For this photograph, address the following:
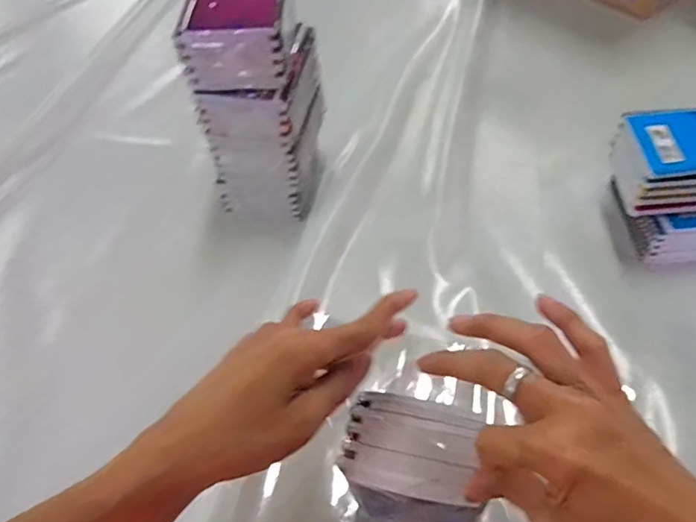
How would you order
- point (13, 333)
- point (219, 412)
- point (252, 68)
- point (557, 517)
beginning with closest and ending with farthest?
point (557, 517)
point (219, 412)
point (252, 68)
point (13, 333)

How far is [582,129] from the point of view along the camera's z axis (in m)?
0.715

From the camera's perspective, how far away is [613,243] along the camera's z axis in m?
0.585

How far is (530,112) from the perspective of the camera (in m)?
0.749

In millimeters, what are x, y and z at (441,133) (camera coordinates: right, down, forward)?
(127, -169, 721)

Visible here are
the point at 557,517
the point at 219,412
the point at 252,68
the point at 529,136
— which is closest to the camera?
the point at 557,517

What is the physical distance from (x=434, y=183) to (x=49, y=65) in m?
0.699

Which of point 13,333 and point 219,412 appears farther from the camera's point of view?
point 13,333

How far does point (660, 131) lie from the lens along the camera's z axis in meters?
0.519

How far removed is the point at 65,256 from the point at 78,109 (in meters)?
0.281

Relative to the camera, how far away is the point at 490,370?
242 millimetres

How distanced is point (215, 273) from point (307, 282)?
0.331 ft

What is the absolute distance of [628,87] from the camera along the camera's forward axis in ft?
2.471

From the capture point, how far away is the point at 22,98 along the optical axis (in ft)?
2.940

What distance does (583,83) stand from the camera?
0.777 meters

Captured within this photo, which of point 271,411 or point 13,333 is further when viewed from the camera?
point 13,333

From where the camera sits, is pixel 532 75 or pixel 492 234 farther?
pixel 532 75

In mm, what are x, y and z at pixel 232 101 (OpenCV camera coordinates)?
(-111, -152, 532)

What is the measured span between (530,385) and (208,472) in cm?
15.1

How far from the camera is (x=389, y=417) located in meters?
0.330

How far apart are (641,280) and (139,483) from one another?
52.9 centimetres

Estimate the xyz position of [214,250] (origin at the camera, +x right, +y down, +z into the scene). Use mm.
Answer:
(-151, -10, 611)

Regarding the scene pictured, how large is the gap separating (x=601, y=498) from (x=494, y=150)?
53.6 cm
